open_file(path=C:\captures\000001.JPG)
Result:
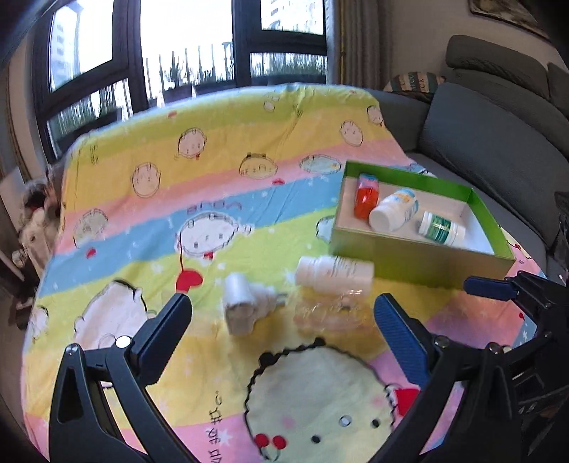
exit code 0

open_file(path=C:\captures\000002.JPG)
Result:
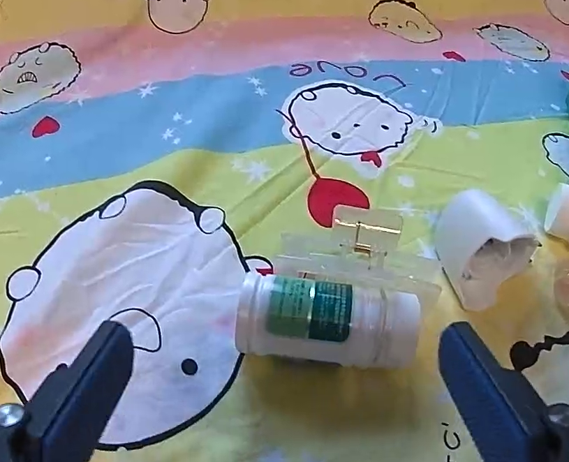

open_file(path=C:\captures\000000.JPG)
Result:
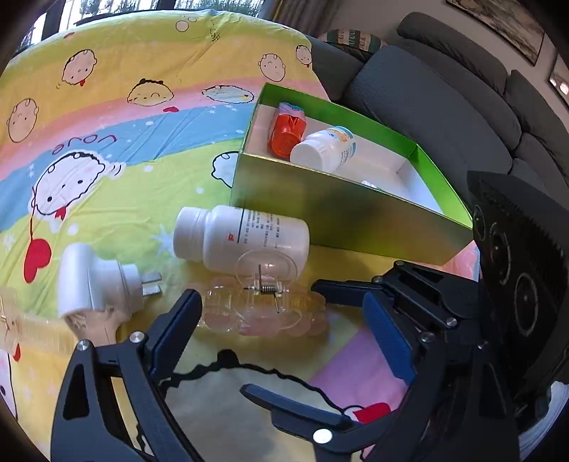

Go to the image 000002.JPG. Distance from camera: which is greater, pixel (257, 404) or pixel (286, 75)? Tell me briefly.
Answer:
It's pixel (286, 75).
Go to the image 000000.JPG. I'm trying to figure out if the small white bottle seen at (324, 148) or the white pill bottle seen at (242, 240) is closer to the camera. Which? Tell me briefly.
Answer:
It's the white pill bottle.
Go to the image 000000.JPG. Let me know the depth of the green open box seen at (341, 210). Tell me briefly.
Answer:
The camera is 15.5 cm from the green open box seen at (341, 210).
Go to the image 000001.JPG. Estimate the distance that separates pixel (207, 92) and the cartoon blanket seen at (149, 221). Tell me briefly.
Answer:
That's roughly 104.5 cm.
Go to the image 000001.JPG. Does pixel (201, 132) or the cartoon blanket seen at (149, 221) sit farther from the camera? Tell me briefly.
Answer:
Pixel (201, 132) is more distant.
